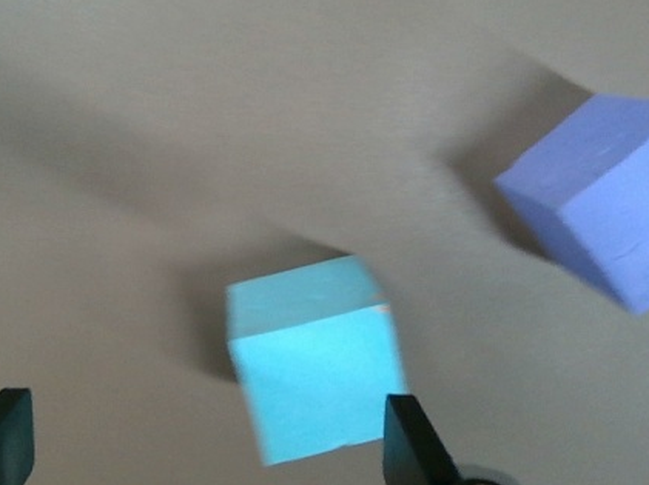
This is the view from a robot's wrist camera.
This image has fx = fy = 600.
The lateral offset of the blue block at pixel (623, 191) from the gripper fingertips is 15.0 cm right.
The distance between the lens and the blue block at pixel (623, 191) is 22.1 cm.
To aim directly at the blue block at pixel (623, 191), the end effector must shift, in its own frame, up.
